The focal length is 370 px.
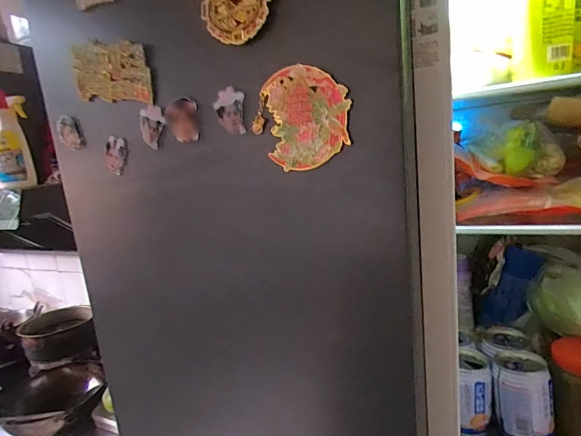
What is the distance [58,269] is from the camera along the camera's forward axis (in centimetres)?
158.4

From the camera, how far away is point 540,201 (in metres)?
0.46

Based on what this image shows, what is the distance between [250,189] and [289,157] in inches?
9.16

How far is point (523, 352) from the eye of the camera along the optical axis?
487mm

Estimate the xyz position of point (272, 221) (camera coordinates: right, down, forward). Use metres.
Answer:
(-0.027, 0.005, 0.570)

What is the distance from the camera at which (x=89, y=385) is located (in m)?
1.12

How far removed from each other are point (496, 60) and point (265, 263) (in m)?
0.41

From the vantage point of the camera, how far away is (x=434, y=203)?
34.2 cm

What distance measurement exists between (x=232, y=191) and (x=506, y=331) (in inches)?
17.54

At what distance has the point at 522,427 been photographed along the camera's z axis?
45.5 cm

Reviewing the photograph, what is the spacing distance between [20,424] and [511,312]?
45.79 inches

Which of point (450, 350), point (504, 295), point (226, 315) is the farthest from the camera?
point (504, 295)

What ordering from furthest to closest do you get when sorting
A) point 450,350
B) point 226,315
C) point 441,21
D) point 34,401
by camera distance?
point 34,401 > point 226,315 > point 450,350 > point 441,21

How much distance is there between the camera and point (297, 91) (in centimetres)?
28.7

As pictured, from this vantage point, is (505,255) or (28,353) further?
(28,353)

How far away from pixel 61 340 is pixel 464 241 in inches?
50.50

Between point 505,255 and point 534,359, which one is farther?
point 505,255

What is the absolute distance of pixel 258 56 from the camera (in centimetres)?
29.9

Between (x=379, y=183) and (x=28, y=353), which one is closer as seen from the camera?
(x=379, y=183)

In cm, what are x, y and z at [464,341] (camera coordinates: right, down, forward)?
(25.2, 17.8, 54.1)

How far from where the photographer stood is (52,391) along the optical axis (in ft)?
3.71

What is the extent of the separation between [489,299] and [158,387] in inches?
21.98

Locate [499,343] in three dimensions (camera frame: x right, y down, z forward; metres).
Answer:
(0.300, 0.181, 0.537)
